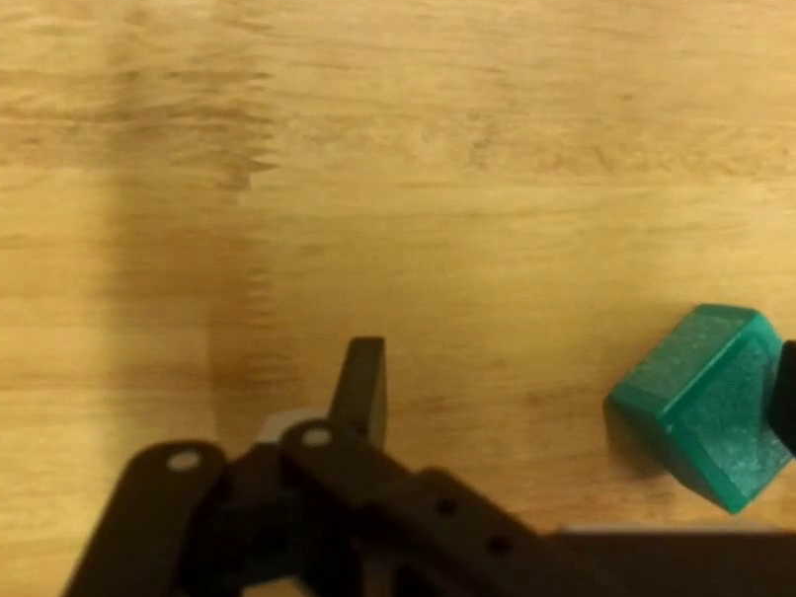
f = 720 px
(1) Guess how far the green block is from the lens.
(A) 23.3 centimeters
(B) 11.1 centimeters
(C) 33.8 centimeters
(D) 16.1 centimeters
Solution: D
(2) To grasp the green block, what opening width is needed?
(A) 8.3 centimeters
(B) 0.9 centimeters
(C) 3.9 centimeters
(D) 1.9 centimeters
Solution: C
